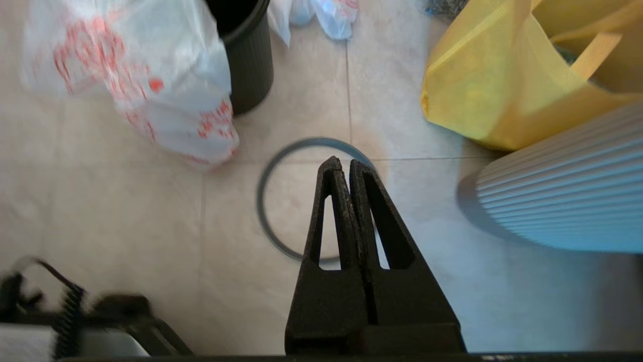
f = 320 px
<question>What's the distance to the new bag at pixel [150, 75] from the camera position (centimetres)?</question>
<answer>I'd say 37.2 centimetres.</answer>
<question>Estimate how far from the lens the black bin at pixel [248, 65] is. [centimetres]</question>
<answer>Depth: 51.2 centimetres.</answer>
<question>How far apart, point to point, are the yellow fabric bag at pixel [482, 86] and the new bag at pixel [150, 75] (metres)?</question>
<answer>Approximately 0.500 metres.</answer>
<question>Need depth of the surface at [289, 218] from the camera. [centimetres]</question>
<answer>64.8 centimetres, roughly.</answer>
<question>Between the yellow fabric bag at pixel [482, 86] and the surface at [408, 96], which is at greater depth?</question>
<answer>The surface at [408, 96] is more distant.</answer>
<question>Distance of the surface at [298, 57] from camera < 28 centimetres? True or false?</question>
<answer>false</answer>
